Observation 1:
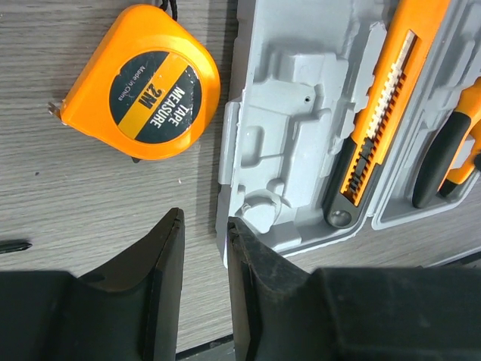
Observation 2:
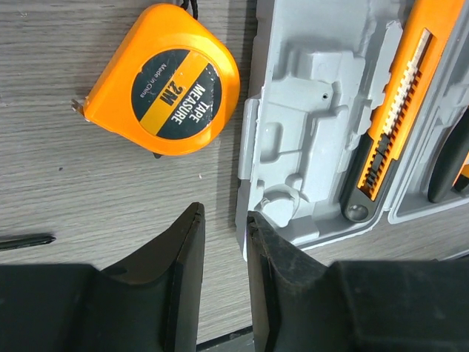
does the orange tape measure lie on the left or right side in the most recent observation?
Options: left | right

left

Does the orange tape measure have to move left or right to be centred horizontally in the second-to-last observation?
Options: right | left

right

